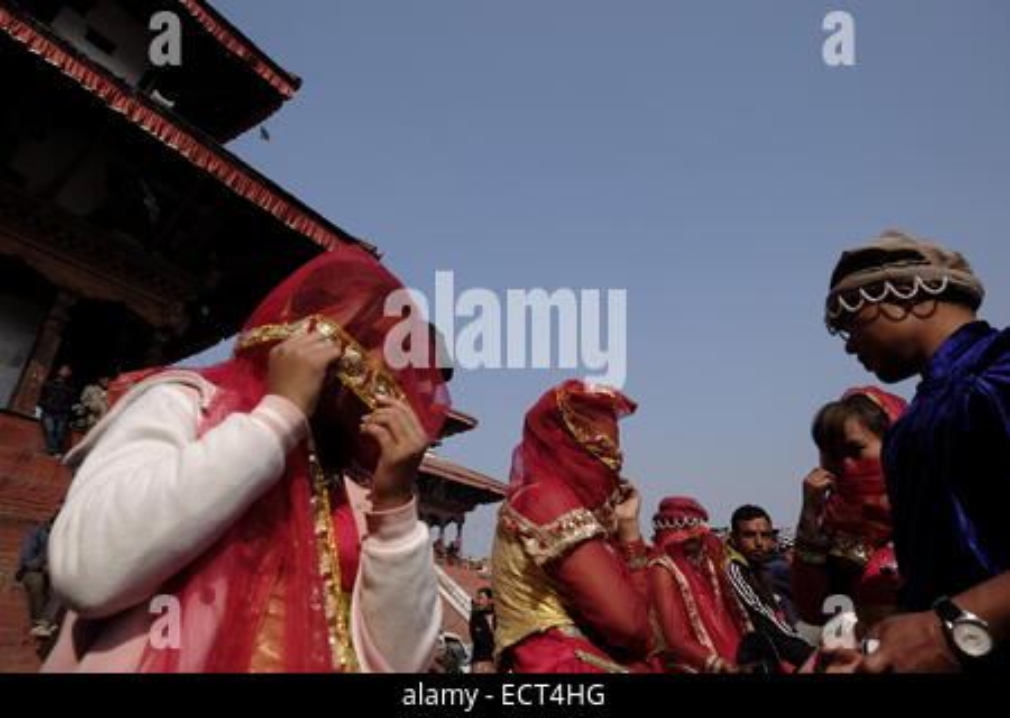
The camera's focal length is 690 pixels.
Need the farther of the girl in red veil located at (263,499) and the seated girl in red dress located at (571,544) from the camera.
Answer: the seated girl in red dress
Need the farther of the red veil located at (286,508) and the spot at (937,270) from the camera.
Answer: the spot at (937,270)
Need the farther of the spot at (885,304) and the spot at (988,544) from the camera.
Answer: the spot at (885,304)
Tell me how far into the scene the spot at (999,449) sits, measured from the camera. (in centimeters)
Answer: 85.9 cm
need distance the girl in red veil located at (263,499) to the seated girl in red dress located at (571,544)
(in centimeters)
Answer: 79.5 cm
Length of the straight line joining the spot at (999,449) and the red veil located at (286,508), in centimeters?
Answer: 89.0 cm
